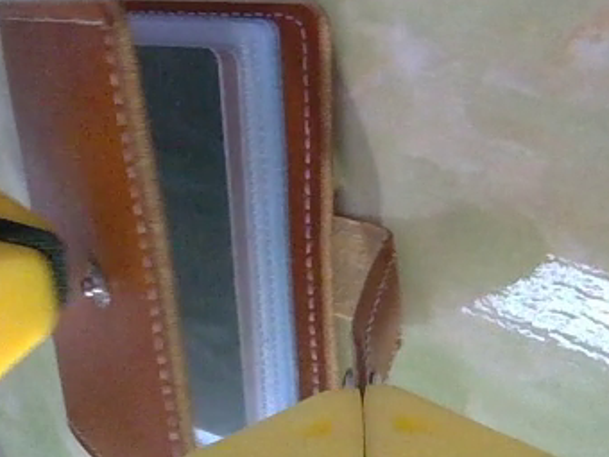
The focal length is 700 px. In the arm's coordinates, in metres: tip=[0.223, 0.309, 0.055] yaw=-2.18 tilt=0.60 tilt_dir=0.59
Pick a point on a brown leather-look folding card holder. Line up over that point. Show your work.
Brown leather-look folding card holder: at (172, 120)
Where the gripper would land: (484, 304)
Offset right in the picture: about -0.054 m
Offset up in the picture: about 0.033 m
Picture right, in the arm's axes = (cos(yaw), sin(yaw)) = (cos(-2.18), sin(-2.18)) = (-0.572, -0.820)
Picture up, in the arm's axes = (-sin(yaw), cos(yaw)) = (0.820, -0.572)
Move = offset right * picture right + offset up * picture up = -0.054 * (-0.572, -0.820) + 0.033 * (0.820, -0.572) = (0.058, 0.025) m
Target = tip + move = (0.223, 0.309) + (0.058, 0.025) = (0.281, 0.334) m
Distance to move = sqrt(0.058^2 + 0.025^2) = 0.063 m
Lined up already (within 0.02 m)? 0.063 >= 0.02, so no
